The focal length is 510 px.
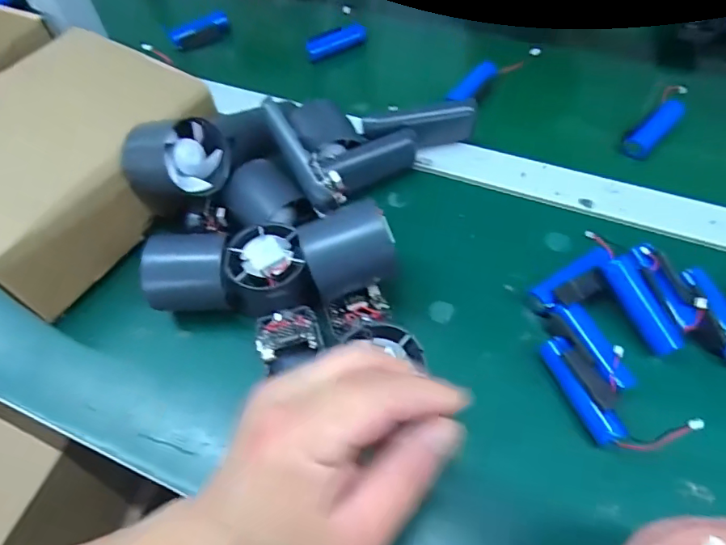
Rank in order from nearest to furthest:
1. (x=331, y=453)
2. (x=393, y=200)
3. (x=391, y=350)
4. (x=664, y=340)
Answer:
(x=331, y=453), (x=391, y=350), (x=664, y=340), (x=393, y=200)

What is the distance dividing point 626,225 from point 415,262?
161 millimetres

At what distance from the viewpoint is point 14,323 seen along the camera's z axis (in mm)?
378

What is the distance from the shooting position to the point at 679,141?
573 millimetres

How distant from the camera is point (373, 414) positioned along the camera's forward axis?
18.7 cm

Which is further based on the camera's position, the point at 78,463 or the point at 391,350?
the point at 78,463

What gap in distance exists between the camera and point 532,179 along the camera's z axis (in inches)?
16.44

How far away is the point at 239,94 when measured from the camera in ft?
1.504

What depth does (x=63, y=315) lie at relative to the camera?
36.9 cm

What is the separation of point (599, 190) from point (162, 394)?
0.362 meters

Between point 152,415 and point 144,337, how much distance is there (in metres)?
0.057

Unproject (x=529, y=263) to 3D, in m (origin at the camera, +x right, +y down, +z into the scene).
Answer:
(0.123, -0.007, 0.376)

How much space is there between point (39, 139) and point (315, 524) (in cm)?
41.3

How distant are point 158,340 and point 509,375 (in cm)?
24.7

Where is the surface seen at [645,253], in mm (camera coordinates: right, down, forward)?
(193, -13, 345)

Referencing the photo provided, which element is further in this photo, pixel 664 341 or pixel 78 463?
pixel 78 463

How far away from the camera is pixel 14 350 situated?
0.370 m

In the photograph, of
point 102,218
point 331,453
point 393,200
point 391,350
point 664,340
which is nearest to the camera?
point 331,453

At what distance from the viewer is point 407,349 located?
0.962 ft

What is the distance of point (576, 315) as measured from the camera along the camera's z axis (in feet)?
1.083

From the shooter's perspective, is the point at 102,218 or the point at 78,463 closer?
the point at 102,218

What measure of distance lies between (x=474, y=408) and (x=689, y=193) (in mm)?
431

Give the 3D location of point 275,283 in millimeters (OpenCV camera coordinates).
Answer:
(-56, 7, 322)
